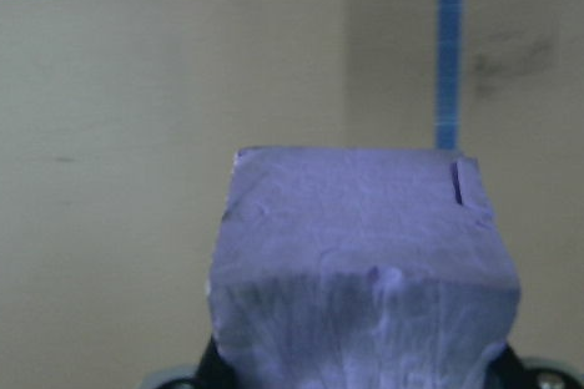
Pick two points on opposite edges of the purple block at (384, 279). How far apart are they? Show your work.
Real size: about 5.7 cm
Edge pixels: (209, 279), (518, 279)
Size in the image = 518 - 209 = 309 px
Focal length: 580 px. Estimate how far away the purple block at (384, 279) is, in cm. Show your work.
Depth = focal length * real size / size in the image = 580 * 5.7 / 309 = 10.7 cm
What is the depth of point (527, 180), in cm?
26.8
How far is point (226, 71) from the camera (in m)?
0.24
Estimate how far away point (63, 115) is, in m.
0.24
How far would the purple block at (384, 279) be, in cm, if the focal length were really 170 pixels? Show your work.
Depth = focal length * real size / size in the image = 170 * 5.7 / 309 = 3.1 cm
